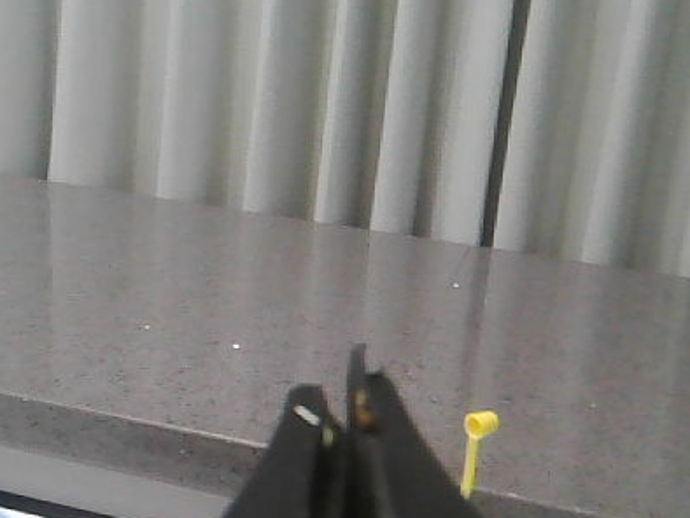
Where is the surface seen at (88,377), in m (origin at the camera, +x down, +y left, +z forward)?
(0.090, 0.196, 0.661)

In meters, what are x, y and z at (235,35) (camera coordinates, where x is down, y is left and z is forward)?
(-0.281, 0.138, 1.069)

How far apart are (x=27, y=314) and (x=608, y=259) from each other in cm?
69.1

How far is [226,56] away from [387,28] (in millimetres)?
207

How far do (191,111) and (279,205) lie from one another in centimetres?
18.1

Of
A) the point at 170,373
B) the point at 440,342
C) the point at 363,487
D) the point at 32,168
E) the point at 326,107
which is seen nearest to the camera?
the point at 363,487

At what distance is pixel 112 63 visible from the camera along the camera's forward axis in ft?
3.63

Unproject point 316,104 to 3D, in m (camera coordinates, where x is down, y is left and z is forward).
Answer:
(-0.198, 0.037, 1.092)

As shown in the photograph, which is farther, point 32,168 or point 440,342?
point 32,168

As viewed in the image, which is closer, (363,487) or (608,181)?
(363,487)

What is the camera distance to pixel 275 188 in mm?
1165

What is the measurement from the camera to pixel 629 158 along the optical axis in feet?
3.33

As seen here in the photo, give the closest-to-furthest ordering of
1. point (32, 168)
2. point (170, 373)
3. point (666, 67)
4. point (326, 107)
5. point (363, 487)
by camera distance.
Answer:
1. point (363, 487)
2. point (170, 373)
3. point (666, 67)
4. point (326, 107)
5. point (32, 168)

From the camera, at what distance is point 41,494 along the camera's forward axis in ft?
2.13

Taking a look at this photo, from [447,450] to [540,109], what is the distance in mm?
547

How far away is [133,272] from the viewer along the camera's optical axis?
90.5 cm

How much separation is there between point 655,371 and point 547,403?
0.14m

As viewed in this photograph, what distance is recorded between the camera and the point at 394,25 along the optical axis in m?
1.03

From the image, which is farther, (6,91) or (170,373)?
(6,91)

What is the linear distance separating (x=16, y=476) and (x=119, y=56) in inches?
24.54

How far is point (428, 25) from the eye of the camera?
3.292 feet

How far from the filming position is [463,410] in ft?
2.19

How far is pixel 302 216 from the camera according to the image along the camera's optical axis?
1.18 metres
